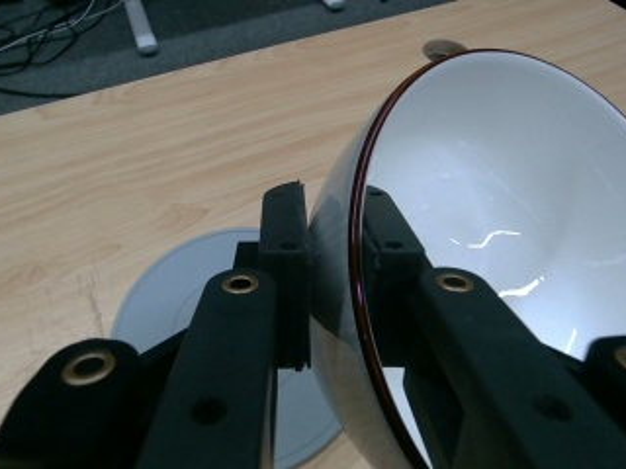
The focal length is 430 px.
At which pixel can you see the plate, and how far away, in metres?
[178, 284], 0.282 metres

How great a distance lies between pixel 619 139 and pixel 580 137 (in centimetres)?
1.2

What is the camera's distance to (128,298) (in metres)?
0.27

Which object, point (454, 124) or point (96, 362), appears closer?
point (96, 362)

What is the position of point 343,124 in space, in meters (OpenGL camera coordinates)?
(0.027, 0.100, -0.384)

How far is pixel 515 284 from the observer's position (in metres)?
0.17

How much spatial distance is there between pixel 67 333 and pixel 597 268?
0.943 ft

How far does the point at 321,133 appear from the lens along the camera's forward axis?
0.38 m

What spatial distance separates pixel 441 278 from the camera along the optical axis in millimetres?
80

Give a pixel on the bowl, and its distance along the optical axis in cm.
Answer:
[531,223], 17.4 cm

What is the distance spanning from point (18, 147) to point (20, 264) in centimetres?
12.6

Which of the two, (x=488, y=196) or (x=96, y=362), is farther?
(x=488, y=196)

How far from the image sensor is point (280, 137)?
1.220ft

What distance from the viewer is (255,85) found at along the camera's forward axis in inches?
16.24

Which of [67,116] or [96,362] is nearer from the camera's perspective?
[96,362]

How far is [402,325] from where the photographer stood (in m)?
0.09

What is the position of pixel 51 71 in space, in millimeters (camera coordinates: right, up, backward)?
(-892, 558, -1408)

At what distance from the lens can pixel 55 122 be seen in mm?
374

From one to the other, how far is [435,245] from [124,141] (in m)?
0.30
